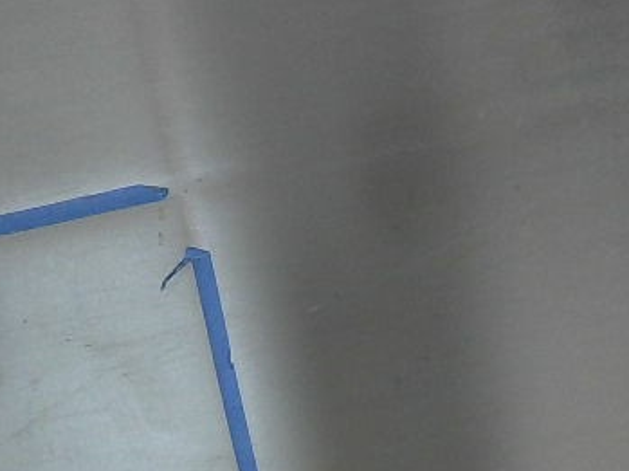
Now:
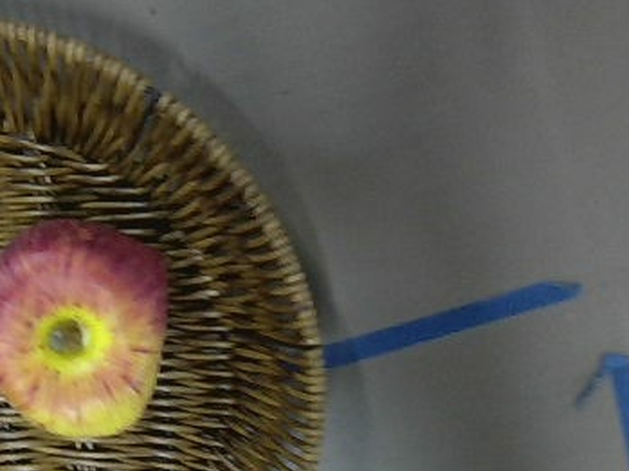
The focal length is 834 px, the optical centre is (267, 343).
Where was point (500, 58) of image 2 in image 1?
[96, 4]
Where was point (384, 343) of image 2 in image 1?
[11, 224]
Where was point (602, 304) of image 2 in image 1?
[184, 207]
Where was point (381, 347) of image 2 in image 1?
[8, 226]
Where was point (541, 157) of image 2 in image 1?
[130, 85]
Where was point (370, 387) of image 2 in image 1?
[0, 258]
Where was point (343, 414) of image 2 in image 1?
out of view
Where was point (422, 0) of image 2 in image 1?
out of view
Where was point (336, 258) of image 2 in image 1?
out of view
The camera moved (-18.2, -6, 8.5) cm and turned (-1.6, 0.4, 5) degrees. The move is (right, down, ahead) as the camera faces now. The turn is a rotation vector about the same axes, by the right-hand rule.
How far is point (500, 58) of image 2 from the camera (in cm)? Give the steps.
Same point in image 1: (96, 4)
Lens distortion: small
With the camera's turn undone = (96, 4) rotated by (1.6, -0.4, -5) degrees = (58, -7)
Shift in x = 58 - 500 = -442 px
Pixels from centre = 58 - 267 = -209 px
Depth = (focal length * move right - pixels from centre * move ahead) / shift = (834 * (-18.2) - (-209) * 8.5) / (-442) = (-15178.8 - (-1776.5)) / (-442) = -13402.3 / (-442) = 30.3 cm
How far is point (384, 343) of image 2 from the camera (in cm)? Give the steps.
Same point in image 1: (11, 224)
Lens distortion: small
With the camera's turn undone = (11, 224) rotated by (1.6, -0.4, -5) degrees = (-7, 223)
Shift in x = -7 - 384 = -391 px
Pixels from centre = -7 - 267 = -274 px
Depth = (focal length * move right - pixels from centre * move ahead) / shift = (834 * (-18.2) - (-274) * 8.5) / (-391) = (-15178.8 - (-2329)) / (-391) = -12849.8 / (-391) = 32.9 cm
